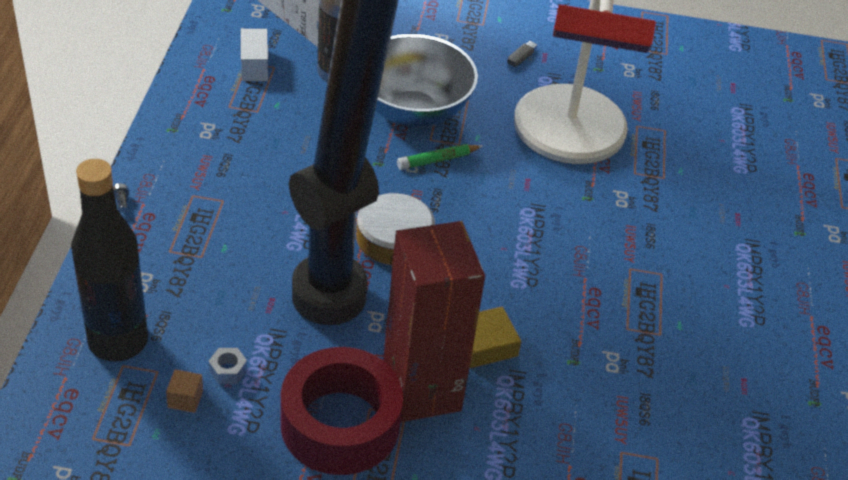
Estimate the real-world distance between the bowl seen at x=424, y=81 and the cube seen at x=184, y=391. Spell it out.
Fifty-six centimetres
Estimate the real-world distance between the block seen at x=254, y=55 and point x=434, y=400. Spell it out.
Fifty-five centimetres
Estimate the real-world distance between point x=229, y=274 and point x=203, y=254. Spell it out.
Four centimetres
